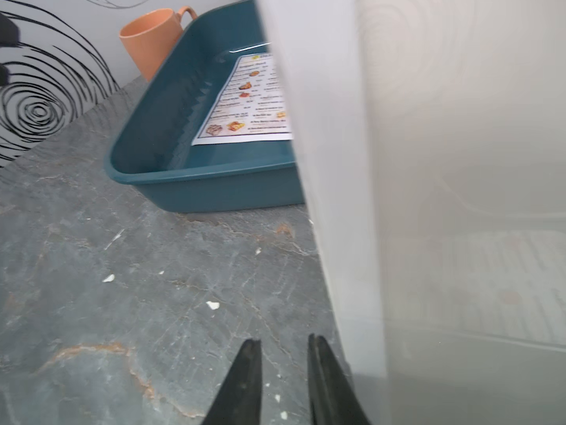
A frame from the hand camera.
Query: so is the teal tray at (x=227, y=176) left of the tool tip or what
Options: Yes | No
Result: Yes
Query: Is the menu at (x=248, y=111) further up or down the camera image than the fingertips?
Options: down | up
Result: up
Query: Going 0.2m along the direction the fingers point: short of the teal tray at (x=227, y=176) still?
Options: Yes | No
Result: No
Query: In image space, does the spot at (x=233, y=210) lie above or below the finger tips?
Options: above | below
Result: above
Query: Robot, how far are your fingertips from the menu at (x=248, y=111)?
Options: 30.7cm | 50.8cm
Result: 30.7cm
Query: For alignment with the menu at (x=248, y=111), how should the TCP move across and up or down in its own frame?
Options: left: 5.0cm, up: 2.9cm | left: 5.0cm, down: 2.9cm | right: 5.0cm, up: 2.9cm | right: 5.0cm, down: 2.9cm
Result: left: 5.0cm, up: 2.9cm
